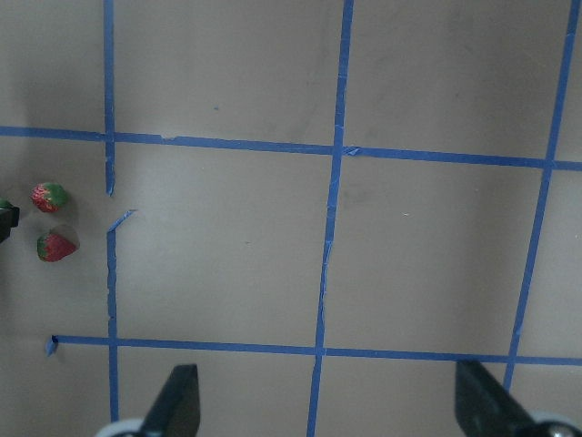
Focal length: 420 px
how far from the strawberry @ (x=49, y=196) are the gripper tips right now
38.2 cm.
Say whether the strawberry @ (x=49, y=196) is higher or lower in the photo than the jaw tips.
Higher.
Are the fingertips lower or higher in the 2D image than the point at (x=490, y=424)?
Higher.
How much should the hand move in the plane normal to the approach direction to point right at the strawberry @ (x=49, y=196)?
Left 26.2 cm and up 5.3 cm.
